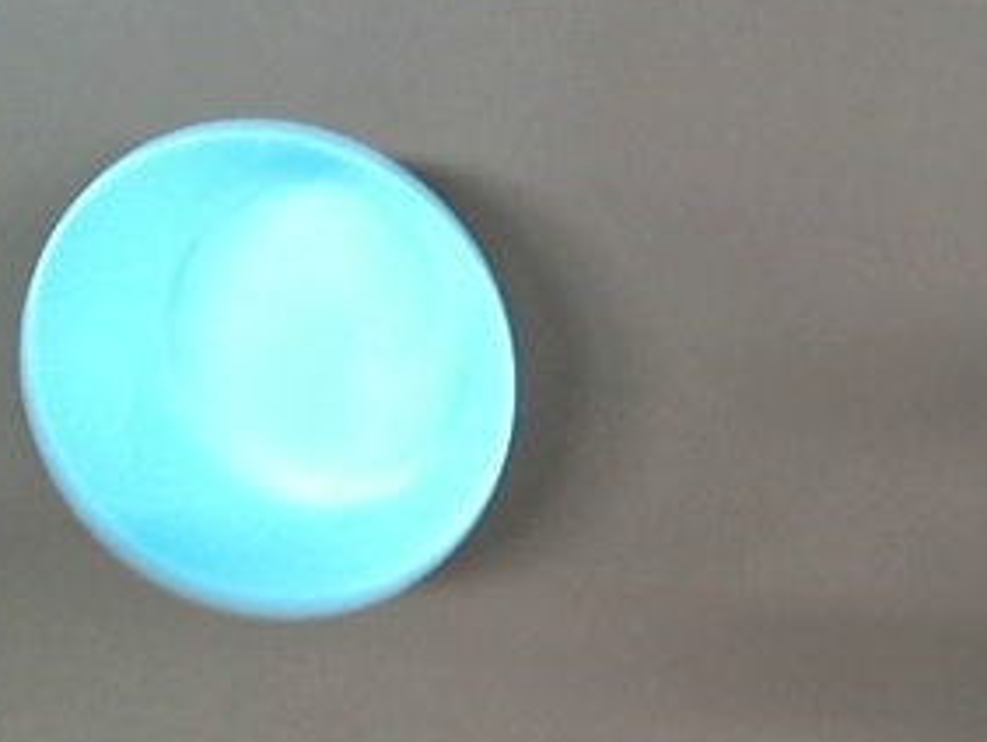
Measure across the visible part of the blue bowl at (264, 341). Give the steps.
True size ≈ 11.8 cm
Edges: (22, 371), (512, 371)
Size in pixels = 512 - 22 = 490 px
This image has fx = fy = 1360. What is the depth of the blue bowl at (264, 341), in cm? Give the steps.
Depth = focal length * true size / size in pixels = 1360 * 11.8 / 490 = 32.8 cm
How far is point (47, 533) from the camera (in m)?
0.380
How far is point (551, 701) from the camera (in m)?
0.385
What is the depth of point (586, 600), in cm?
37.8
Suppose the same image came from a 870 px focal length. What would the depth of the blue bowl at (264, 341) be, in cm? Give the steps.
Depth = focal length * true size / size in pixels = 870 * 11.8 / 490 = 21.0 cm
